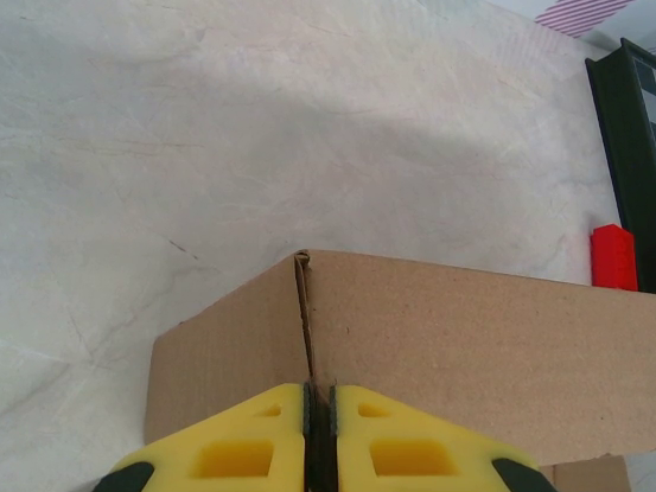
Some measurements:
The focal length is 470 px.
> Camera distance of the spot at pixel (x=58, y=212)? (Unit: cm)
I'd say 22 centimetres.
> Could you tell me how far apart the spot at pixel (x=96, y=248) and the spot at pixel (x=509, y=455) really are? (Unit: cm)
My estimate is 21 centimetres.
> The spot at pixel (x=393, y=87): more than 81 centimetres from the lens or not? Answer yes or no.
No
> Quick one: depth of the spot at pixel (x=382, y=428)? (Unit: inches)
Approximately 3 inches.
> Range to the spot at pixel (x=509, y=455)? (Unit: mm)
The camera is 64 millimetres from the spot at pixel (x=509, y=455).
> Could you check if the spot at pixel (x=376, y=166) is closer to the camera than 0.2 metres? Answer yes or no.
No
